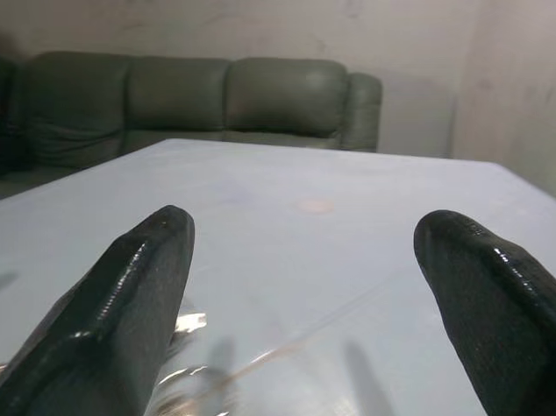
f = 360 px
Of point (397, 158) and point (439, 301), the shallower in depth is point (439, 301).
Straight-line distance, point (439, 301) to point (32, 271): 32.5 cm.
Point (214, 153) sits 84.4 cm from the camera.
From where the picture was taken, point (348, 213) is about 46.9 cm away.
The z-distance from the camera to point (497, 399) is 7.0 cm.
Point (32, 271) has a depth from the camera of 29.9 cm.
